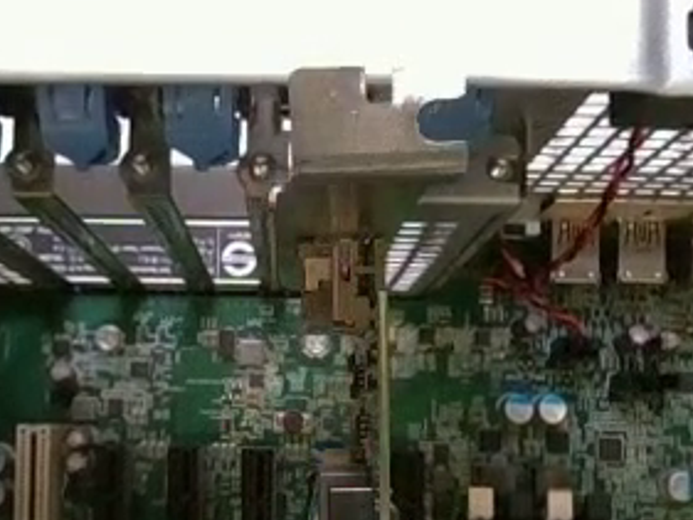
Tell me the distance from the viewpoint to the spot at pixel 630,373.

roughly 0.276 metres

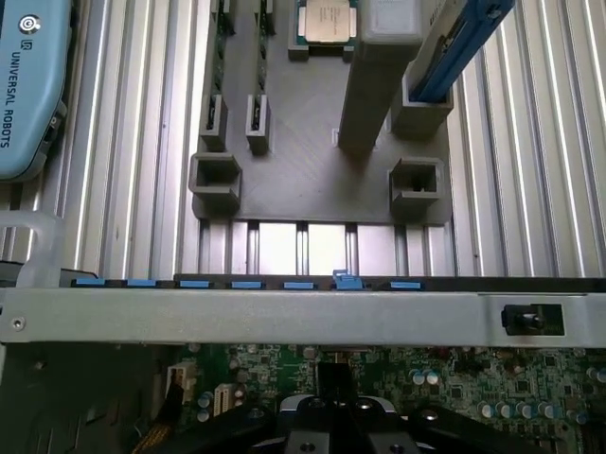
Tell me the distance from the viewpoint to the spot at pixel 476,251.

roughly 0.298 metres

